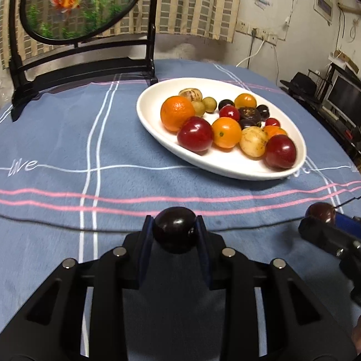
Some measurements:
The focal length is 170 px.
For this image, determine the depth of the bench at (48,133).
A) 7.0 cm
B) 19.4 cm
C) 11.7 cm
B) 19.4 cm
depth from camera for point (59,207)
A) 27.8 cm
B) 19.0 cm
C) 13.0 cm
C) 13.0 cm
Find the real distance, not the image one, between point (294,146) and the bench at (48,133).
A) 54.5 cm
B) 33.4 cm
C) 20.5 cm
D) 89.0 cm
B) 33.4 cm
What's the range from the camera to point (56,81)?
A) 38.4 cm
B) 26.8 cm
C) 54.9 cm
B) 26.8 cm
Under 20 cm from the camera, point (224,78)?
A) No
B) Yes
A) No
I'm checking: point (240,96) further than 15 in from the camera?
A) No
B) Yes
A) No
